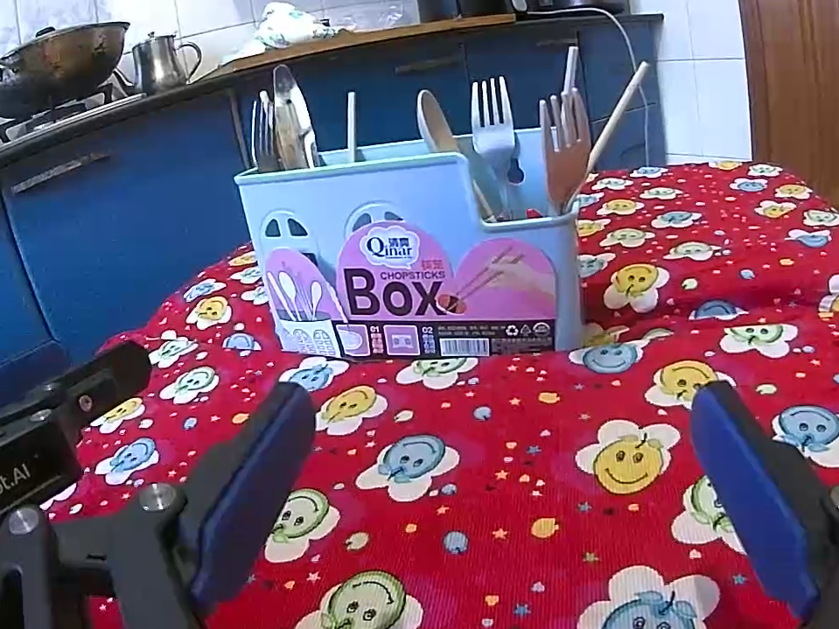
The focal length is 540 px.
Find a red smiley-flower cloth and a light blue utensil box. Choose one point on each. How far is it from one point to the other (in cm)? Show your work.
Red smiley-flower cloth: pixel (500, 565), depth ≈ 15.0 cm
Light blue utensil box: pixel (403, 253), depth ≈ 26.7 cm
Difference across the image ≈ 10.9 cm
Depth difference = 26.7 − 15.0 = 11.7 cm
Straight-line distance = √(difference across the image² + depth difference²) = √(10.9² + 11.7²) = 16.0 cm
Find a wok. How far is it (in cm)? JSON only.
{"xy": [59, 67], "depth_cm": 61.0}
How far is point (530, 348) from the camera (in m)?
0.279
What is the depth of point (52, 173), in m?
0.517
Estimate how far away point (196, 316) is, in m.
0.376
